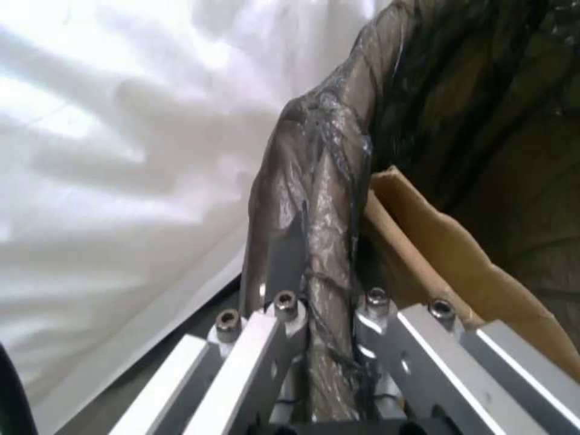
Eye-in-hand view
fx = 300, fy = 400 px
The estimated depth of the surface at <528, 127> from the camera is 19.7 centimeters.
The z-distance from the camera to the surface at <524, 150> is 20.4 centimeters.
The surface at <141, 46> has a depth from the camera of 21.9 centimeters.
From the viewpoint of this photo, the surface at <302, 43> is 27.7 centimeters away.
